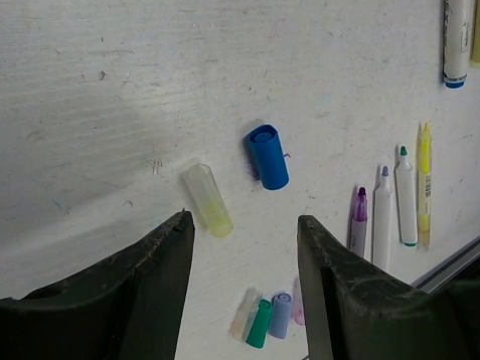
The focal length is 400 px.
(1) For alignment with the yellow pen at (x=425, y=135), is a left correction of the hand required? Answer yes or no.
Solution: no
(2) I need to line up with the blue cap at (x=264, y=142). How far sideways? I need it in millimetres. Just the number. Use signs: + is right.
Solution: 8
(3) After a 310 millimetres push forward along its pointing axis, is the end effector still shy of the yellow pen at (x=425, y=135)? Answer yes or no.
Solution: no
(4) What forward advance puts the fingertips level with the blue cap at (x=264, y=142)? I need it in millimetres. Just the number.
Solution: 52
